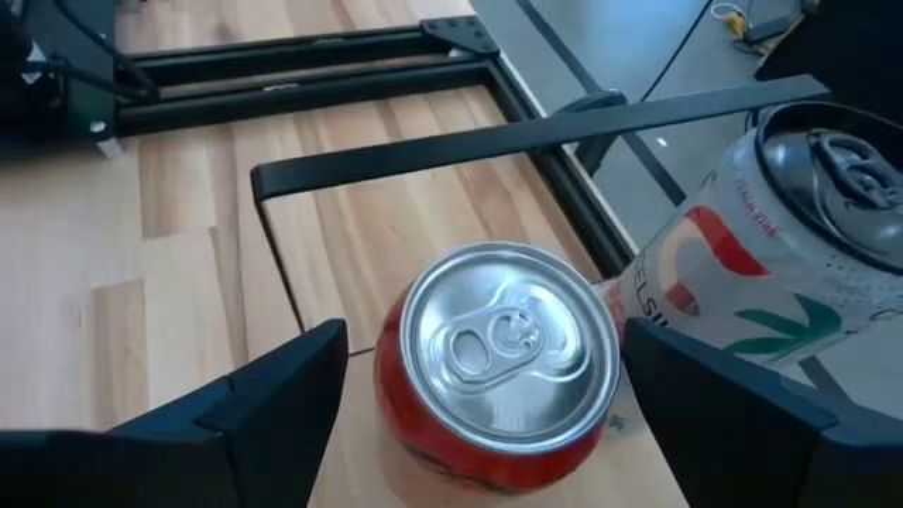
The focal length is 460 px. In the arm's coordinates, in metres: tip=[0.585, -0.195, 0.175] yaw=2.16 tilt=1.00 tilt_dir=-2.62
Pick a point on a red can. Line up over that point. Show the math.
Red can: at (508, 353)
Where the gripper would land: (489, 338)
Error right in the picture ≈ 0.004 m
Error up in the picture ≈ -0.004 m
Picture right, in the arm's axes = (cos(yaw), sin(yaw)) = (cos(2.16), sin(2.16)) = (-0.556, 0.831)
Picture up, in the arm's axes = (-sin(yaw), cos(yaw)) = (-0.831, -0.556)
Move = error right × picture right + error up × picture up = 0.004 × (-0.556, 0.831) + (-0.004) × (-0.831, -0.556) = (0.001, 0.006) m
Target = tip + move = (0.585, -0.195) + (0.001, 0.006) = (0.586, -0.189) m
Distance to move = √(0.001² + 0.006²) = 0.006 m
Already lined up (within 0.02 m)? 0.006 < 0.02, so yes
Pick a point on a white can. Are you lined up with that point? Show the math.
White can: at (783, 240)
Where the gripper would land: (489, 338)
Error right in the picture ≈ 0.064 m
Error up in the picture ≈ 0.014 m
Picture right, in the arm's axes = (cos(yaw), sin(yaw)) = (cos(2.16), sin(2.16)) = (-0.556, 0.831)
Picture up, in the arm's axes = (-sin(yaw), cos(yaw)) = (-0.831, -0.556)
Move = error right × picture right + error up × picture up = 0.064 × (-0.556, 0.831) + 0.014 × (-0.831, -0.556) = (-0.047, 0.045) m
Target = tip + move = (0.585, -0.195) + (-0.047, 0.045) = (0.538, -0.150) m
Distance to move = √((-0.047)² + 0.045²) = 0.065 m
Lined up (within 0.02 m)? 0.065 ≥ 0.02, so no
